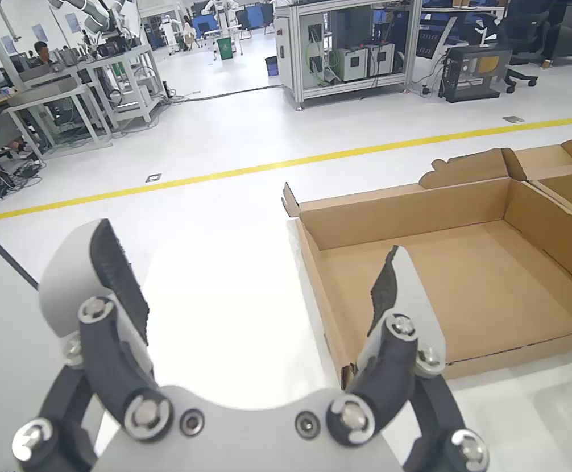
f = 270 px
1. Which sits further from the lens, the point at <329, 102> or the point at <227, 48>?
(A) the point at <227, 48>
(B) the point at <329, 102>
A
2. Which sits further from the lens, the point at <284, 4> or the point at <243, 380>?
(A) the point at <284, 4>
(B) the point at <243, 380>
A
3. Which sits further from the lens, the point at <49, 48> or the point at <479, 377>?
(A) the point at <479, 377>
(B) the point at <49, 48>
B
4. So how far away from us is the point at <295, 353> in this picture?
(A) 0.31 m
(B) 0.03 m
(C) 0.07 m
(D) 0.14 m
A
